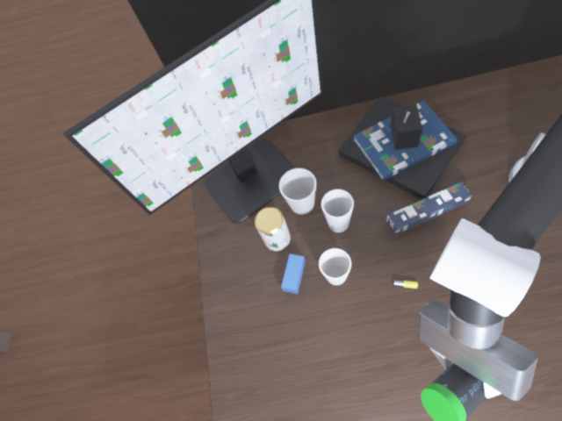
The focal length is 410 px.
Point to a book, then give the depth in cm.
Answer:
(401, 160), 101.6 cm

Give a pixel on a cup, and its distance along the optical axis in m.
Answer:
[337,207], 0.996 m

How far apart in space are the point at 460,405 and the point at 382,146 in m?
0.637

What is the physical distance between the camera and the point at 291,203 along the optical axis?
0.980 meters

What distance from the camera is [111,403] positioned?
1.663 meters

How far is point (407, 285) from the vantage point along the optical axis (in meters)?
0.918

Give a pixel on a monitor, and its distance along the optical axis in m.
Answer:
[212,114], 0.827 m

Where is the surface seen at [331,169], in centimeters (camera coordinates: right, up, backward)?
(13.3, 10.8, -108.5)

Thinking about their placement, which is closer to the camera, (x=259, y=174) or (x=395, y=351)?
(x=395, y=351)

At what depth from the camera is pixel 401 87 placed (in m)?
1.417

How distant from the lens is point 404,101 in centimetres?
114.1

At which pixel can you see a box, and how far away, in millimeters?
[407, 130], 959 millimeters

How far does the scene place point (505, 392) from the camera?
54.8cm

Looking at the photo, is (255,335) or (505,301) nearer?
(505,301)

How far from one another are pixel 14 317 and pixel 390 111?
6.120 ft

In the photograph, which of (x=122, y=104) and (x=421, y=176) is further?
(x=421, y=176)

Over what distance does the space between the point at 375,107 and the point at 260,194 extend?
0.392 m

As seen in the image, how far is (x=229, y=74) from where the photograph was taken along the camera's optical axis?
778 mm

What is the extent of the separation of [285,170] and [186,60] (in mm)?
456

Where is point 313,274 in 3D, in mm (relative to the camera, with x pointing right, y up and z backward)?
(76, -153, -973)

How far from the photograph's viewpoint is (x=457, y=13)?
1.174m
